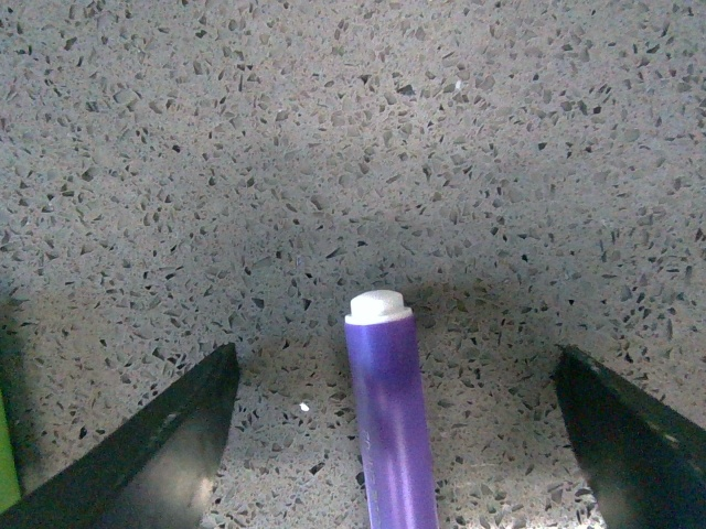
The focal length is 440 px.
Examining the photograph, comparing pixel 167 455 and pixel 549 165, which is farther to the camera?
pixel 549 165

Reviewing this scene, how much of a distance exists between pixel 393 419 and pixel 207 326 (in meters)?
0.048

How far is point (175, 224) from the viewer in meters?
0.105

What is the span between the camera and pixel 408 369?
93mm

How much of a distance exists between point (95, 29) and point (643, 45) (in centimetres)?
13.2

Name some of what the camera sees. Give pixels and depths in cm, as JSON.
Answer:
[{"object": "pen", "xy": [388, 414], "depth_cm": 9.2}]

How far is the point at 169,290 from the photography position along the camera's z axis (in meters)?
0.104

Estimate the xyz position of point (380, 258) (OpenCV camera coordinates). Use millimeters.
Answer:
(6, -3, 104)

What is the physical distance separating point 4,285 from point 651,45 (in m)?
0.165

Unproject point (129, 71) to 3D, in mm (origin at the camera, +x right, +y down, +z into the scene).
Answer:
(-54, -49, 106)

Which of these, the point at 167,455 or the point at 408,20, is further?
the point at 408,20

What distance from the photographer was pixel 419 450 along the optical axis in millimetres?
93

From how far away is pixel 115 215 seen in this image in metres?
0.105

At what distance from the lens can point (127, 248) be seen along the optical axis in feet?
0.343

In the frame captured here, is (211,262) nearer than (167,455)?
No

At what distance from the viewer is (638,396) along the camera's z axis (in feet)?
0.269

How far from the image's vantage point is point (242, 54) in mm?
105

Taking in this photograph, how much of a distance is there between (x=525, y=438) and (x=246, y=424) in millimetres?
65
